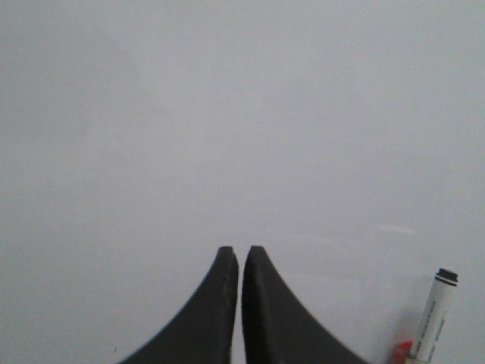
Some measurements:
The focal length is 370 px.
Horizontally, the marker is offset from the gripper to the right.
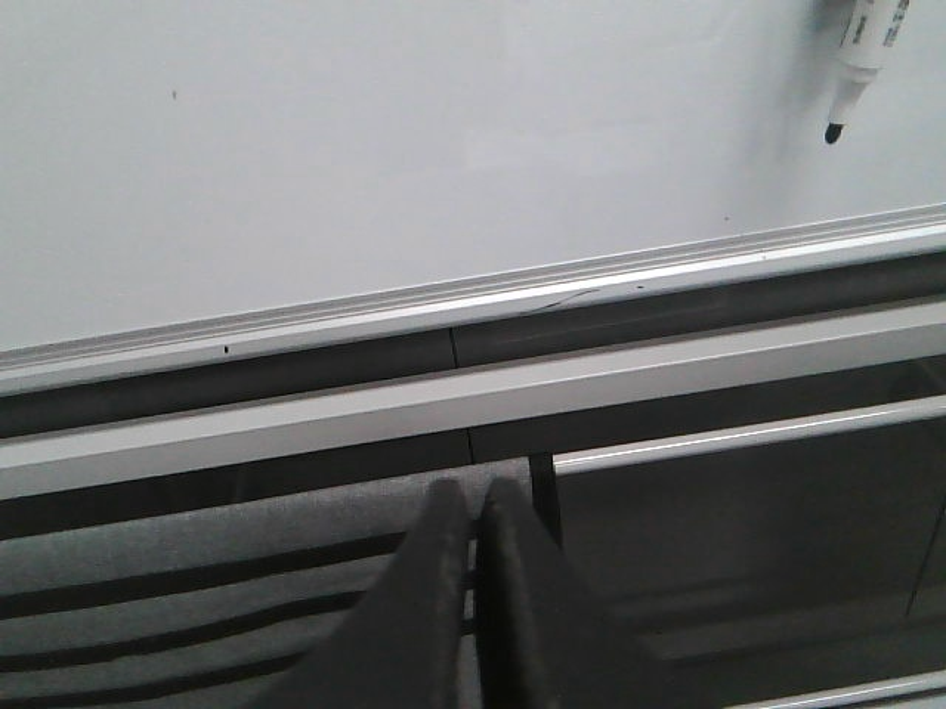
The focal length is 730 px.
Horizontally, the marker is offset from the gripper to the right.
